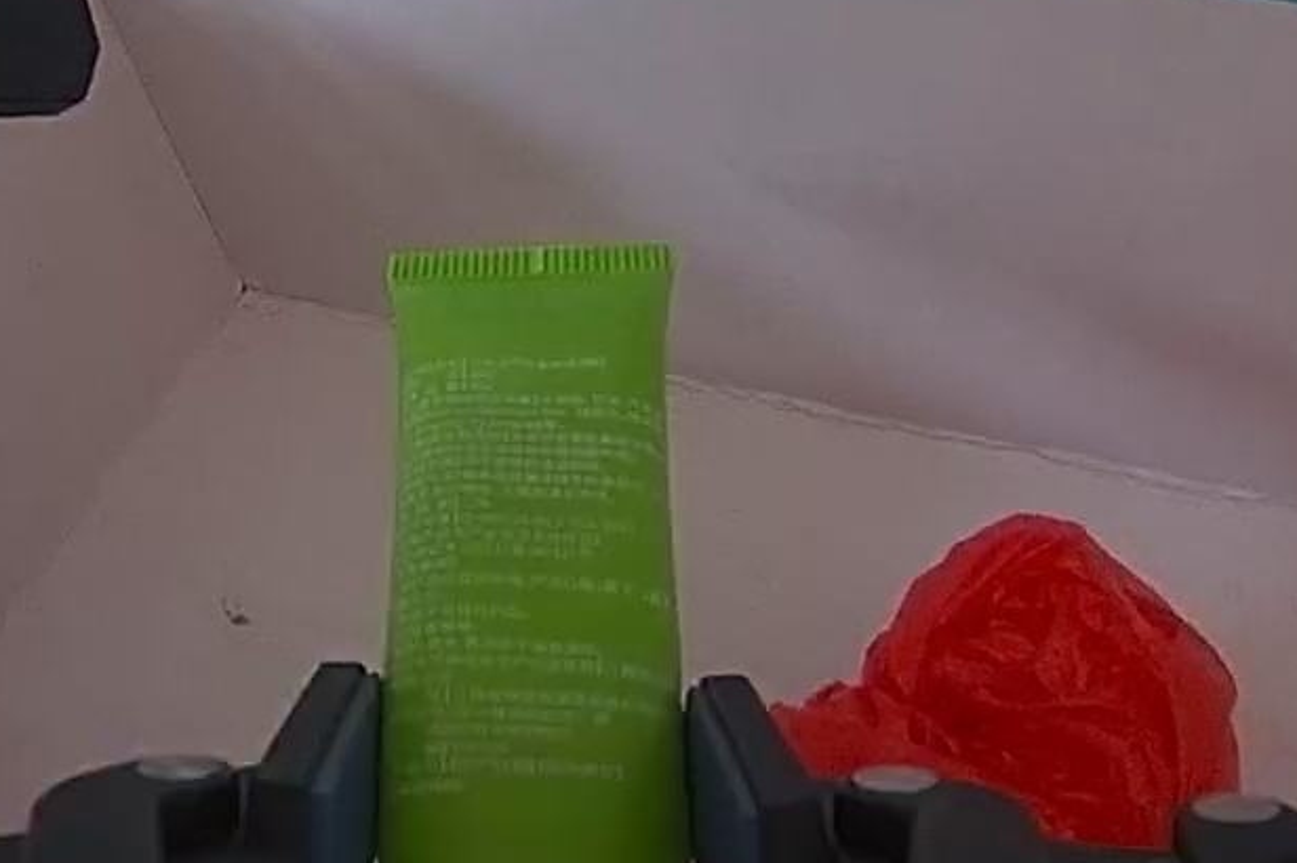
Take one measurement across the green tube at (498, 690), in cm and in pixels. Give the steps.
Actual span ≈ 2.4 cm
Endpoints: (383, 692), (680, 689)
Span in pixels = √((680 - 383)² + (692 - 689)²) = 297 px
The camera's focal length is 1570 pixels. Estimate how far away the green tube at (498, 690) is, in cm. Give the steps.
Depth = focal length × actual span / span in pixels = 1570 × 2.4 / 297 = 12.7 cm
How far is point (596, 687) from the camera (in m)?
0.122
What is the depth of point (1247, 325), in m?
0.215
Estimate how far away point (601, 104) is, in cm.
24.7
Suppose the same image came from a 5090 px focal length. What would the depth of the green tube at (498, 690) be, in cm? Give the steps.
Depth = focal length × actual span / span in pixels = 5090 × 2.4 / 297 = 41.1 cm
